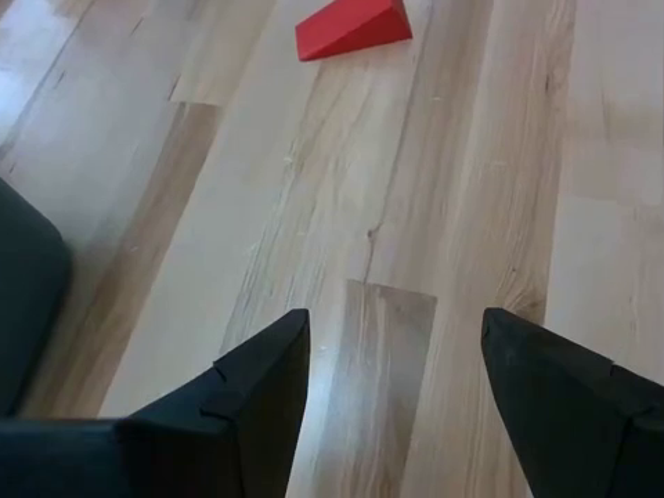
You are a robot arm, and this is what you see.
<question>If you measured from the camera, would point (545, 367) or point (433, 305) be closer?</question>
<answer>point (545, 367)</answer>
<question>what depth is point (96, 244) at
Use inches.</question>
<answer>9.0 inches</answer>
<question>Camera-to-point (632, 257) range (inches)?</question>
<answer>7.1 inches</answer>
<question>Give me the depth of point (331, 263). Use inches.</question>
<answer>8.0 inches</answer>
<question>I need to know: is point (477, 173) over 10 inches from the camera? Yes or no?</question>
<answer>no</answer>
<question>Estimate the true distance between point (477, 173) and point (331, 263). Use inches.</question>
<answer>3.2 inches</answer>
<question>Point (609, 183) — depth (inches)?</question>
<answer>7.7 inches</answer>
